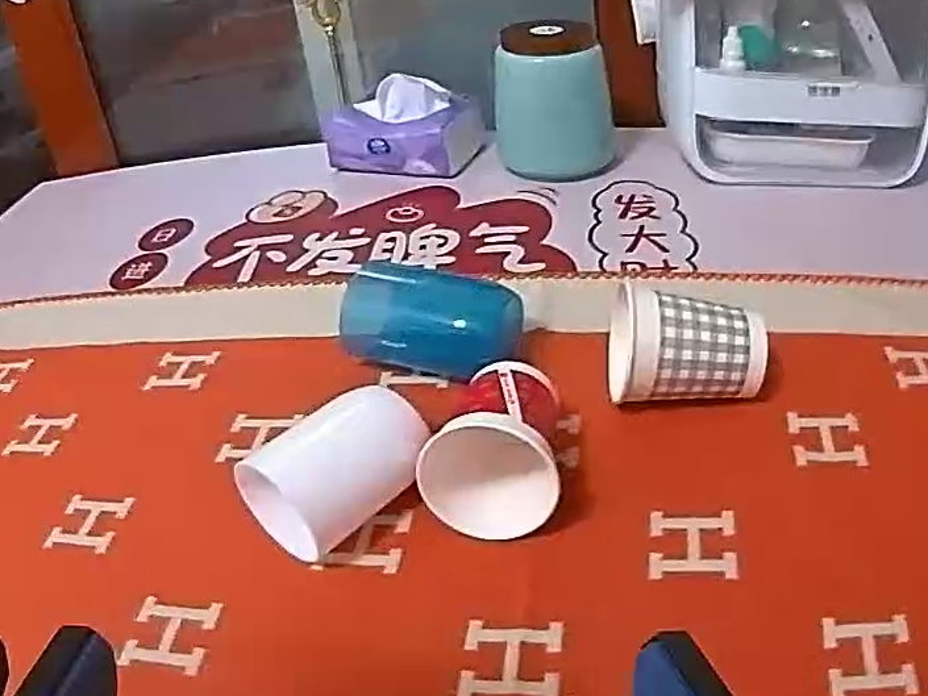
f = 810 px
Trimming the picture strip by strip from its top, does the teal jar survive longer than the white cup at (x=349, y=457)?
a. yes b. no
Answer: b. no
When the white cup is pulled away from the teal jar, which side of the white cup goes first, left or right?
a. right b. left
Answer: b. left
To check whether a tray fits between them, you run a ruler from the teal jar toward the white cup. Which way in the picture does it point, left or right?
a. left b. right
Answer: a. left
In pixel coordinates where y counts downward from the top row, which of the teal jar or the white cup has the larger y value?
a. the teal jar b. the white cup
Answer: b. the white cup
